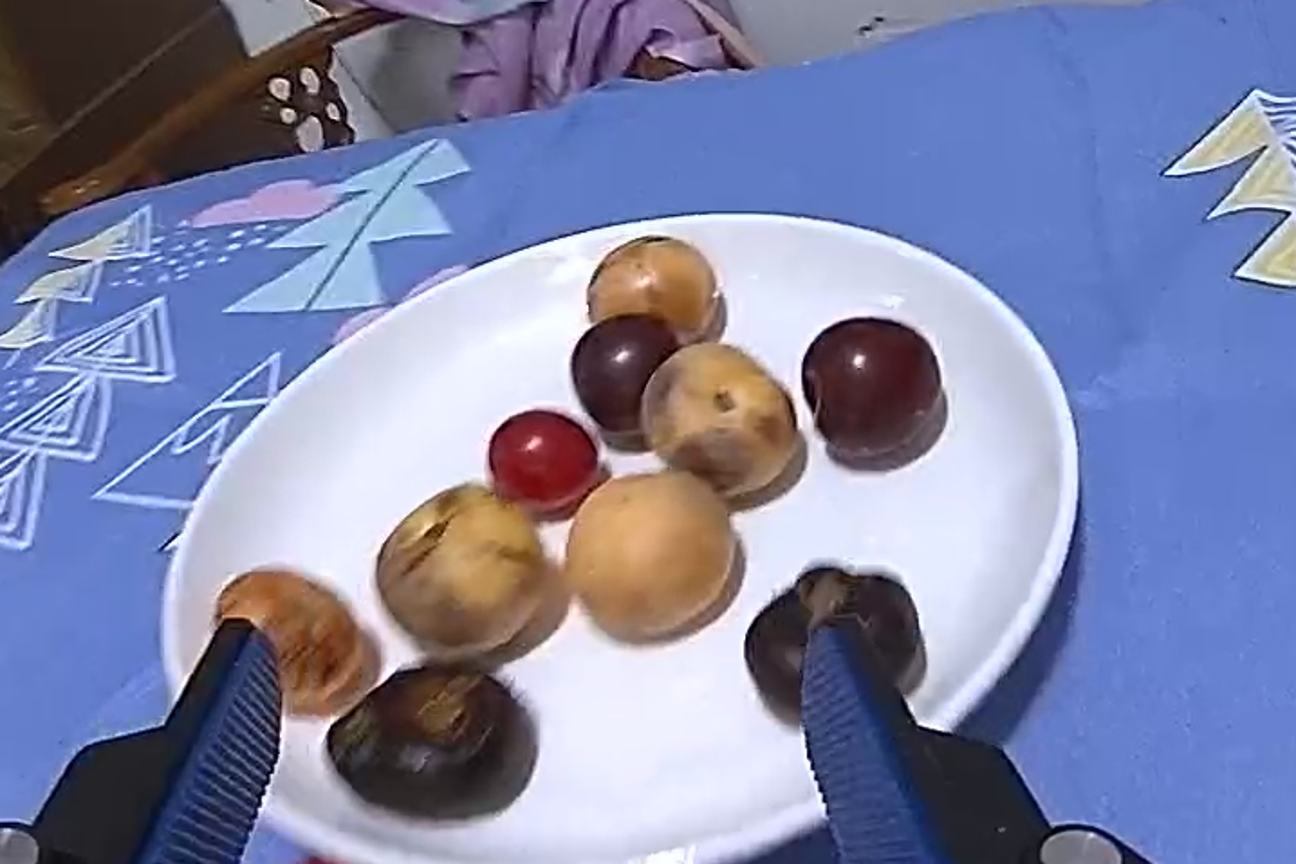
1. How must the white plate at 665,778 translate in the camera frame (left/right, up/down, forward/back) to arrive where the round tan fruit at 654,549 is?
0.1 centimetres to the left, 5.1 centimetres up and 2.5 centimetres forward
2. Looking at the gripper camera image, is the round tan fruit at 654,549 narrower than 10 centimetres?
yes
